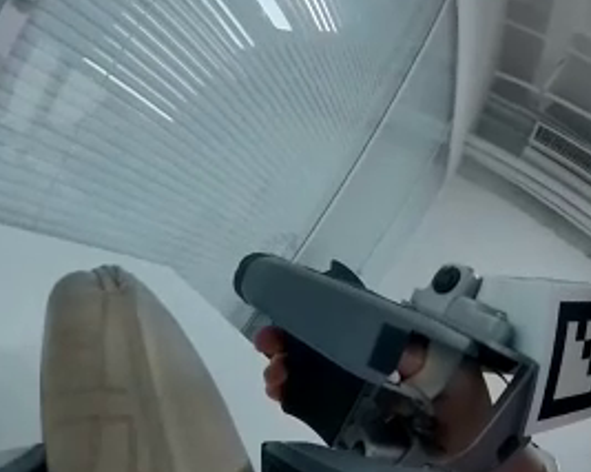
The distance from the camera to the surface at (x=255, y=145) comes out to 31.4 inches.
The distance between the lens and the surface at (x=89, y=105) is 16.2 inches.
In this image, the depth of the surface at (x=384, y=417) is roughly 7.2 inches.
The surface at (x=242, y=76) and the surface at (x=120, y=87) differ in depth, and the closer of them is the surface at (x=120, y=87).
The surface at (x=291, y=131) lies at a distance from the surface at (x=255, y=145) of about 5.4 inches.
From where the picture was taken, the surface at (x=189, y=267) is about 32.3 inches away.
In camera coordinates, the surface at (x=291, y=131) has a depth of 35.1 inches.
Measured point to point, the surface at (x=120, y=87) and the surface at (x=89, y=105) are 2.3 inches apart.
